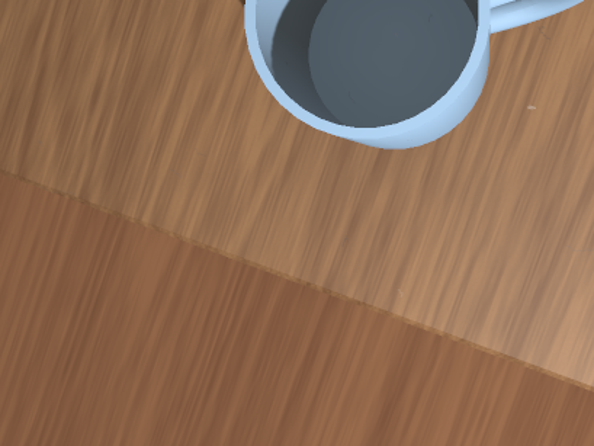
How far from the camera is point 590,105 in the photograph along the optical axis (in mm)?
415

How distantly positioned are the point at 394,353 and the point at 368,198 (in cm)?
69.6

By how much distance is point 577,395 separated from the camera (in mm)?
1084

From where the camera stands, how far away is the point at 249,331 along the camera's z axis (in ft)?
3.708

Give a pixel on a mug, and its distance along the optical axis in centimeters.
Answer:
(391, 18), 42.1 centimeters

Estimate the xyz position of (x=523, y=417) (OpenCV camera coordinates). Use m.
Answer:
(0.209, 0.179, 1.092)

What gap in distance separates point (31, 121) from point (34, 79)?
0.016 m

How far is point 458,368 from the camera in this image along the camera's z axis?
1.100 metres

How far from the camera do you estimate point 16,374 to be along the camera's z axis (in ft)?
3.832

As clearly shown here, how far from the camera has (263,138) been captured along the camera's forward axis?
17.08 inches

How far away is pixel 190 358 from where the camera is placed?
114.0cm

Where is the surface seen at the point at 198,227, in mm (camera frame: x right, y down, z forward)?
(-36, 2, 439)

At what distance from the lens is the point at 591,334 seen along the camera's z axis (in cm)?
41.8
